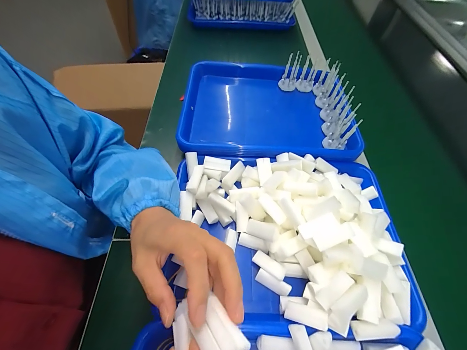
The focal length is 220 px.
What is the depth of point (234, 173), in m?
0.350
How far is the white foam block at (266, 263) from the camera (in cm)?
29.1
